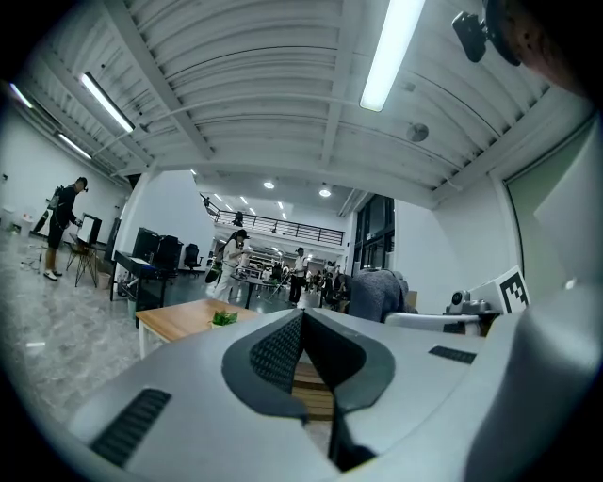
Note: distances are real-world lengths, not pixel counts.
* **pixel (367,129)–pixel (326,240) distance:** 5.1 metres.
* **depth at pixel (330,176):** 1.9 metres.
* **pixel (266,169) distance to camera:** 2.0 metres.
* **viewer distance to pixel (332,172):** 1.8 metres.
* **depth offset pixel (316,263) relative to pixel (364,140):** 4.8 metres.
* **farther object (pixel (326,240) | pixel (367,129)):** Pixel (326,240).
* **spatial distance pixel (316,263) to pixel (330,176):** 4.8 metres.
